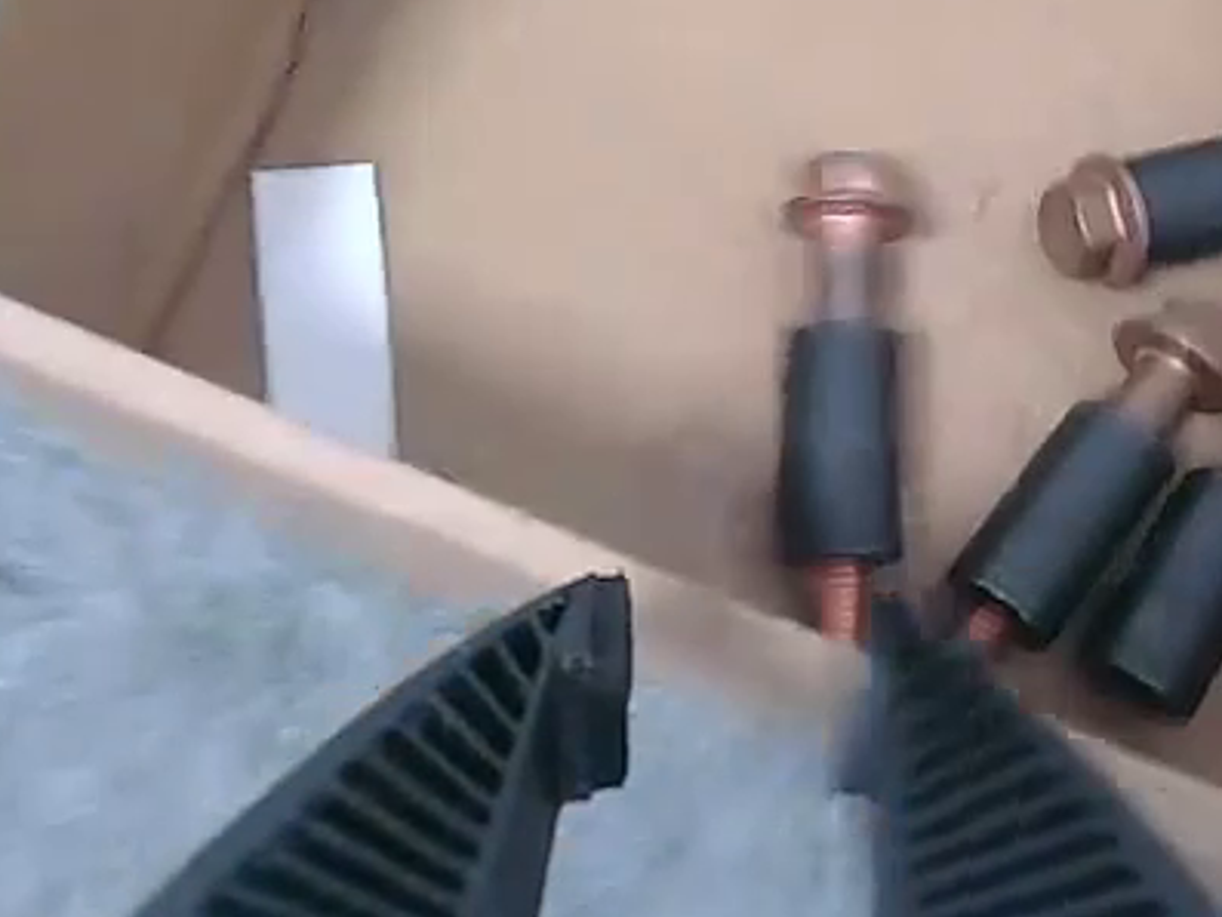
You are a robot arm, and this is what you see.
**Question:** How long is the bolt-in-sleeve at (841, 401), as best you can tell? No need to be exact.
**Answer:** About 4 cm.

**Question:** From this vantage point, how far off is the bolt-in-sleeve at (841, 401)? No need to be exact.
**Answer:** About 21 cm.

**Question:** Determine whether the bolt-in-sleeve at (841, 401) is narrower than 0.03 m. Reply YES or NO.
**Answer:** YES.

